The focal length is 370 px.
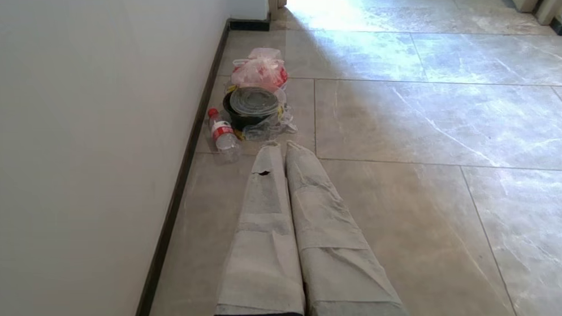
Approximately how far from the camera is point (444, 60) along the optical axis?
145.5cm

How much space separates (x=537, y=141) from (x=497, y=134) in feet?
0.355

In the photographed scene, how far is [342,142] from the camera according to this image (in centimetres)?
112.1

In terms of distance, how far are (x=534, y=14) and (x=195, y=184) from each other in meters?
1.674

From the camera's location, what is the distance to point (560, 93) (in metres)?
1.314

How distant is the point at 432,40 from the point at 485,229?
0.918 m

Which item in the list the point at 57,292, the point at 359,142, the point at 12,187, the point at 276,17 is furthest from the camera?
the point at 276,17

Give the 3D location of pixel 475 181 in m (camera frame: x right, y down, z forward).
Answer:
(0.513, 0.063, 1.025)

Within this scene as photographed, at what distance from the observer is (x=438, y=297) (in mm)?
788

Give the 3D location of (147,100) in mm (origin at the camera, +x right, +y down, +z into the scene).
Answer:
(-270, -116, 731)

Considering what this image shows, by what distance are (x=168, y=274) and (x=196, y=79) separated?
1.942 ft

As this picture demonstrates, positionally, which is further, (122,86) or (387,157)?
(387,157)

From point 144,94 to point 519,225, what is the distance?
2.990 ft

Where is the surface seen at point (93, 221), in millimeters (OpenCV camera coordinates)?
(-283, 95, 529)

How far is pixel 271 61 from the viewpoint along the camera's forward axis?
4.110ft

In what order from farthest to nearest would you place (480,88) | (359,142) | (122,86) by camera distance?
(480,88) > (359,142) > (122,86)

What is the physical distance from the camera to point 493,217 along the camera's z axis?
94.1cm

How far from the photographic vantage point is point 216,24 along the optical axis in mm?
1366

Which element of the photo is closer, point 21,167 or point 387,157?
point 21,167

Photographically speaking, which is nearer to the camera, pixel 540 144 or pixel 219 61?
pixel 540 144

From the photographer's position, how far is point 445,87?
132.8 cm

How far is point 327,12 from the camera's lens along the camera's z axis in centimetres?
174.9

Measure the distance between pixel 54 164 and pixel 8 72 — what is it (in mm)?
123
